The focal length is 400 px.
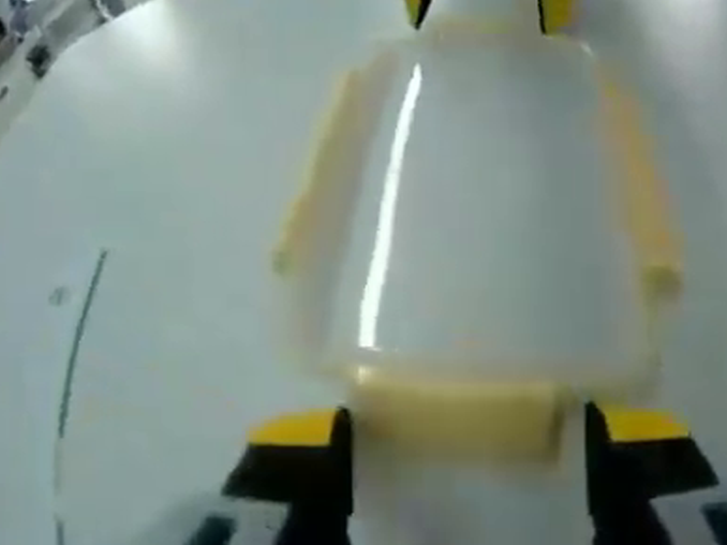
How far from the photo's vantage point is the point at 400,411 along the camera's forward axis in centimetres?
12.8

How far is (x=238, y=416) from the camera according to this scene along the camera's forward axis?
0.462 feet

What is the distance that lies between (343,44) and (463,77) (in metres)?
0.095

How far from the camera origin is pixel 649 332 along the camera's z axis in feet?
0.371

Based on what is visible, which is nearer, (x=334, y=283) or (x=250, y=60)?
(x=334, y=283)

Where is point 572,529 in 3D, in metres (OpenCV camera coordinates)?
(0.059, 0.085, 0.094)

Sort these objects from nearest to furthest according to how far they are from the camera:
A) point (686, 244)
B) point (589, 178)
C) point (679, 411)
point (679, 411), point (686, 244), point (589, 178)

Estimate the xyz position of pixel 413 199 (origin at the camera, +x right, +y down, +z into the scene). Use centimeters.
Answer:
(2.1, -3.1, 16.4)

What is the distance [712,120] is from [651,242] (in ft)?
0.334

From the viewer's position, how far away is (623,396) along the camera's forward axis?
107mm

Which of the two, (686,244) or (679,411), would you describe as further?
(686,244)

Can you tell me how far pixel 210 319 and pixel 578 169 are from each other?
17.3 cm

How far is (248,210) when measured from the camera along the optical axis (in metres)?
0.185

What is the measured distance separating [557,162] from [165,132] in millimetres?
250

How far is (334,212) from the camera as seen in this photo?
0.562ft

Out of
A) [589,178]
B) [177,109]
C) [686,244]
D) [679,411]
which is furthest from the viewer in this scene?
[177,109]

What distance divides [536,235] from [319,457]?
4.40 inches

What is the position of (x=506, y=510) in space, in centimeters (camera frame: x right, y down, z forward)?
(4.0, 7.7, 10.4)

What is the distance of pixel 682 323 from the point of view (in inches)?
4.31

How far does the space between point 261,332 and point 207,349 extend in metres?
0.028

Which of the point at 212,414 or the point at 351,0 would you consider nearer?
the point at 212,414

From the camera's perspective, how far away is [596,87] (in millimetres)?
167

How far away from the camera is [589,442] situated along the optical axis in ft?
0.290
